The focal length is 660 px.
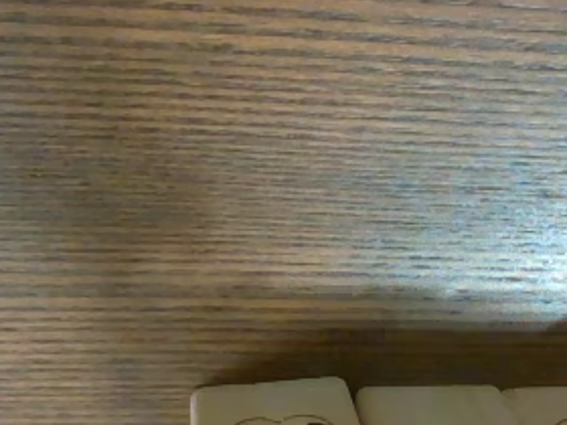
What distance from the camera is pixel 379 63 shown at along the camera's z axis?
101 mm

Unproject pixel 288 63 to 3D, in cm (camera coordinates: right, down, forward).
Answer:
(0.1, -2.2, 9.9)

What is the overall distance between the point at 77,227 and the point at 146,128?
0.81 inches

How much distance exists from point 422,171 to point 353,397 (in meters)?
0.048

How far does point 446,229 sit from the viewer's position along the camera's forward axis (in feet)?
0.379

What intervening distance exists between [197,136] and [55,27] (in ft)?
0.084

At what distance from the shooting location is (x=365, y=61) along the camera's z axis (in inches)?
3.96

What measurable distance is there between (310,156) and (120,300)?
0.041m

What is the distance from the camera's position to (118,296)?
0.113 m

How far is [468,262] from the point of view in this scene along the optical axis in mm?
119

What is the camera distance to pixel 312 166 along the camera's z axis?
10.7 cm

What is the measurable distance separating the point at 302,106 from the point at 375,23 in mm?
16

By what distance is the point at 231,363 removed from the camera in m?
0.122

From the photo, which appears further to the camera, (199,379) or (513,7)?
(199,379)

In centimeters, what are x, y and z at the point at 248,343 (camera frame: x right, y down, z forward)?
(-0.7, 2.4, 12.1)

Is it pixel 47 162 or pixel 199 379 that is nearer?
pixel 47 162

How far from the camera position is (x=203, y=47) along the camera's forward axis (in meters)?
0.096

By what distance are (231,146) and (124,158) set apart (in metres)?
0.017

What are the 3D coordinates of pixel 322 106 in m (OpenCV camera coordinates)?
(0.006, -0.016, 0.103)

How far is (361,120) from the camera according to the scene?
0.105m
